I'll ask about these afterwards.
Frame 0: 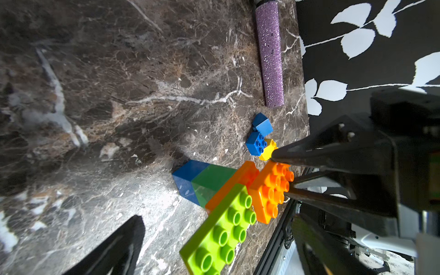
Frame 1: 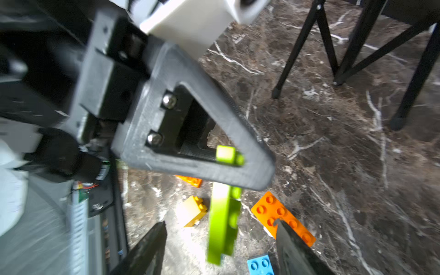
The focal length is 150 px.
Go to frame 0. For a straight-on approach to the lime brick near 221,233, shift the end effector 0.4 cm to the right and 1.2 cm down.
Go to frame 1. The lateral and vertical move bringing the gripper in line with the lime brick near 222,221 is 0.2 cm to the right and 1.2 cm up.
